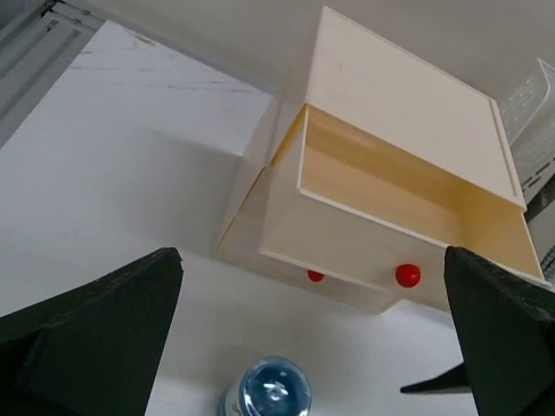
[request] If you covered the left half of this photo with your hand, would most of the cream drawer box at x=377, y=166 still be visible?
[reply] yes
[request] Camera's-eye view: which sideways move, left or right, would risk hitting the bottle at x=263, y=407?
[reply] left
